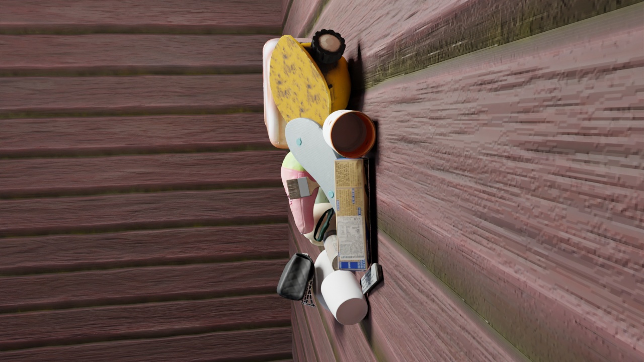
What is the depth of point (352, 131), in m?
0.80
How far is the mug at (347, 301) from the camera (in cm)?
95.4
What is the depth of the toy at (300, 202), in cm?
111.0
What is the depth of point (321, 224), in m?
1.15
